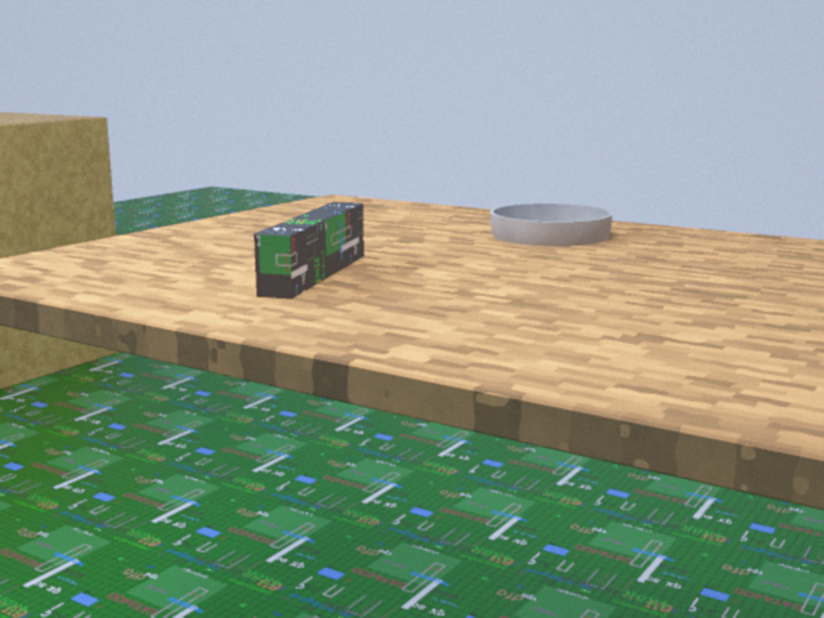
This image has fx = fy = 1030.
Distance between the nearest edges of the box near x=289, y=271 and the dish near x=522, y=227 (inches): 6.5 in
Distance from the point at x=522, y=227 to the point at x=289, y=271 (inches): 12.8 in
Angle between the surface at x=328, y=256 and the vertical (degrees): 0 degrees
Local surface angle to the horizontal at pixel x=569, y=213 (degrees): 86 degrees
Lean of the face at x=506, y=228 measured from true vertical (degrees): 5 degrees
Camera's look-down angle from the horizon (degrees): 14 degrees
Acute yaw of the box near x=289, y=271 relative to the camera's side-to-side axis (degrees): 74 degrees
